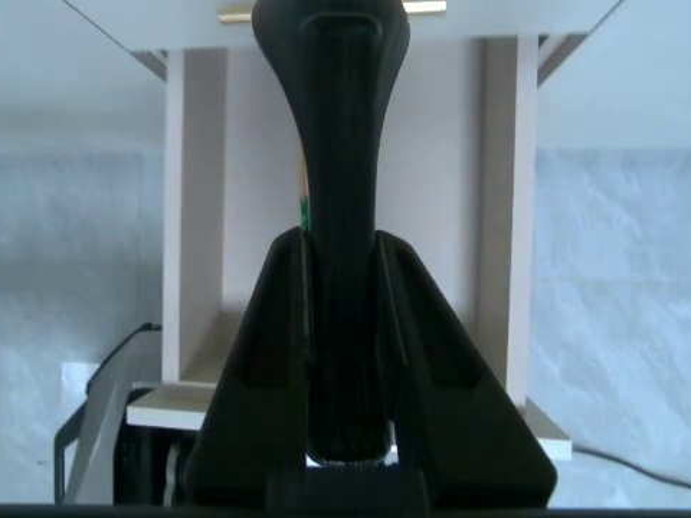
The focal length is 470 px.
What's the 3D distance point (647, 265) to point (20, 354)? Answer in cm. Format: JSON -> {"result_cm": 126.6}
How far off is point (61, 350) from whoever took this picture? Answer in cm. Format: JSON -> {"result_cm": 97.0}
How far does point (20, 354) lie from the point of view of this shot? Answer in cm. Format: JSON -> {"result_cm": 98.0}
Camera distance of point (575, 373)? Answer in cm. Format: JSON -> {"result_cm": 89.5}
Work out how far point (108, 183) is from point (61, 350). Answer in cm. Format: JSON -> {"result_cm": 38.3}
